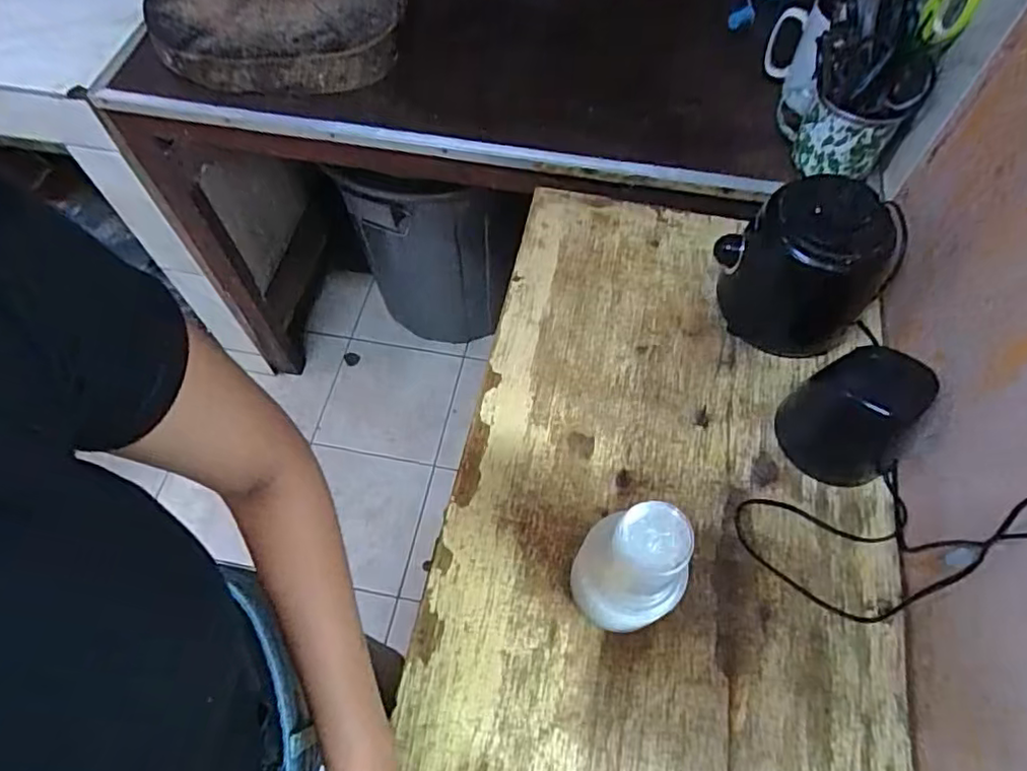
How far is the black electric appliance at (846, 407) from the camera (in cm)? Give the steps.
Opposite edges: (896, 349), (810, 478)
Real span ≈ 15.1 cm
Span in the image = √((896 - 810)² + (478 - 349)²) = 155 px
Focal length ≈ 640 px
Distance = focal length × real span / span in the image = 640 × 15.1 / 155 = 62.3 cm
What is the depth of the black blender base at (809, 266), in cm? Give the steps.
Opposite edges: (712, 254), (905, 254)
Real span ≈ 20.8 cm
Span in the image = 905 - 712 = 193 px
Distance = focal length × real span / span in the image = 640 × 20.8 / 193 = 69.0 cm
